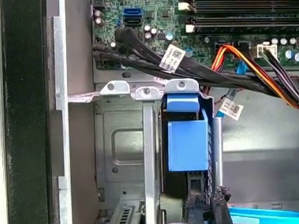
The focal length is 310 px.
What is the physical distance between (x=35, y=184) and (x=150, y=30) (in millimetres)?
184

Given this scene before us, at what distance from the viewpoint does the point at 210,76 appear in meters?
0.230

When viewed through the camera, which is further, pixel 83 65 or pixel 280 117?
pixel 280 117

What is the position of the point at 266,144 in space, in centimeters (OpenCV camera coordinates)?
(12.1, 3.3, 31.6)

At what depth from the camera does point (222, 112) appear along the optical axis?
0.856 ft

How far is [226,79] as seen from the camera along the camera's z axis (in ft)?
0.756

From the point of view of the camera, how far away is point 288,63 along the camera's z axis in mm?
291

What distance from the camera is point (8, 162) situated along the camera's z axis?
0.497 ft

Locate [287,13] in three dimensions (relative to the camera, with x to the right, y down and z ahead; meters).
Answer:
(0.133, -0.094, 0.281)

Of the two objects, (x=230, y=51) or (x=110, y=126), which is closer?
(x=230, y=51)

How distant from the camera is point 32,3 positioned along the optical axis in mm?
143

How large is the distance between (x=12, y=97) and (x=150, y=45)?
17.0 cm

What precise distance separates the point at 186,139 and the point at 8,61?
0.092 meters

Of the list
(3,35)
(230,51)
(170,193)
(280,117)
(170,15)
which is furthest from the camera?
(280,117)

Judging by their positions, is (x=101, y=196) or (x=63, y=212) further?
(x=101, y=196)

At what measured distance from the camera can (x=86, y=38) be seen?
0.904ft

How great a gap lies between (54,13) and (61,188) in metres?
0.083

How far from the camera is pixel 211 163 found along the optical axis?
0.172 m

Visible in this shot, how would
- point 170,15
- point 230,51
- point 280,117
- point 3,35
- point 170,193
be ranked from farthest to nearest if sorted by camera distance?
point 280,117 > point 170,15 > point 230,51 > point 170,193 > point 3,35

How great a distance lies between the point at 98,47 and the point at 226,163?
0.561 ft

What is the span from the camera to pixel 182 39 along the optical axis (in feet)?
0.960

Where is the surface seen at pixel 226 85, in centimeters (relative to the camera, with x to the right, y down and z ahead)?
(6.1, -2.1, 24.3)

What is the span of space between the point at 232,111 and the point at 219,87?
0.028 m
